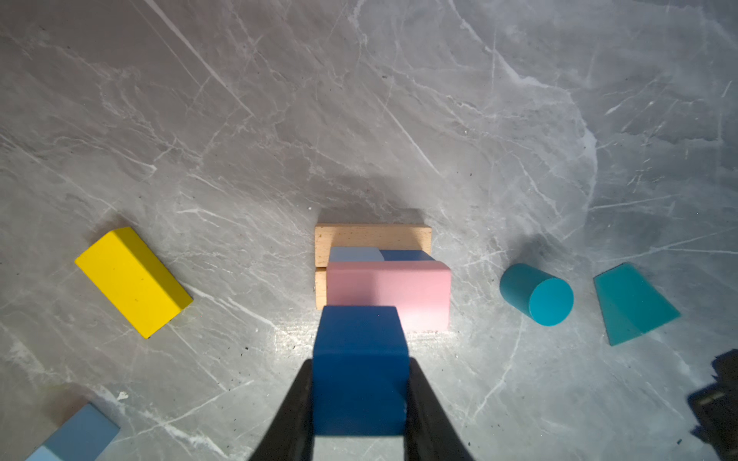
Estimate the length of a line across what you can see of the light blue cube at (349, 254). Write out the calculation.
Real span ≈ 2.9 cm
Opposite edges: (329, 254), (381, 254)
Span in pixels = 381 − 329 = 52 px
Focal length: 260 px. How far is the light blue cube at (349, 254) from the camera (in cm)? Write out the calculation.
Distance = focal length × real span ÷ span in pixels = 260 × 2.9 ÷ 52 = 14.5 cm
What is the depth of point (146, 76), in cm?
15.6
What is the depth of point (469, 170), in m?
0.178
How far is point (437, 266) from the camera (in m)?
0.127
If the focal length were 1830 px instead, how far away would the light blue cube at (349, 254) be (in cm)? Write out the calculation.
Distance = focal length × real span ÷ span in pixels = 1830 × 2.9 ÷ 52 = 102.1 cm
